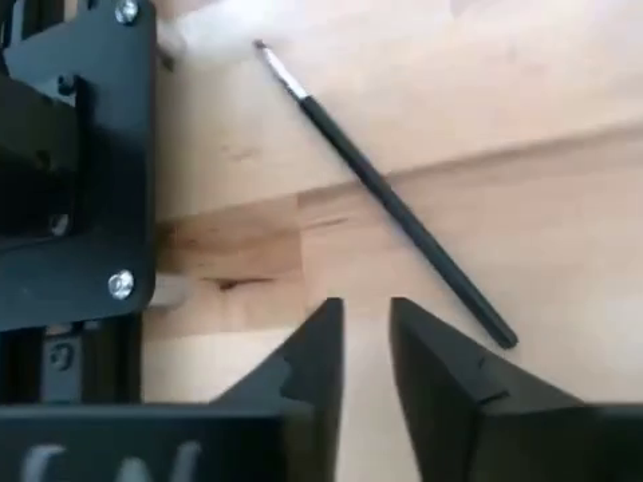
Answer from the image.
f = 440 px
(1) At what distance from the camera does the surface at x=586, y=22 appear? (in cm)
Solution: About 12 centimetres
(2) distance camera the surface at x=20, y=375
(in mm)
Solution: About 169 millimetres
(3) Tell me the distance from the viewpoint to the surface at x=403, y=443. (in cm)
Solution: About 12 centimetres
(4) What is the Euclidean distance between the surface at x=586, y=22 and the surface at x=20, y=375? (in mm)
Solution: About 229 millimetres
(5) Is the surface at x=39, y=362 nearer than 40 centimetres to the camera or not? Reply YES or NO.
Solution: YES
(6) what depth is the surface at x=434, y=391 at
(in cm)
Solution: About 7 centimetres
